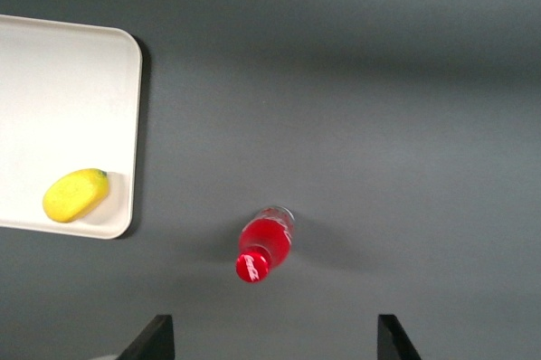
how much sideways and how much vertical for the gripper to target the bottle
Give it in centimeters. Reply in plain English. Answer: Roughly 1.6 cm left and 0.0 cm up.
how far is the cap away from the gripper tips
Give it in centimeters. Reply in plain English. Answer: roughly 12.4 cm
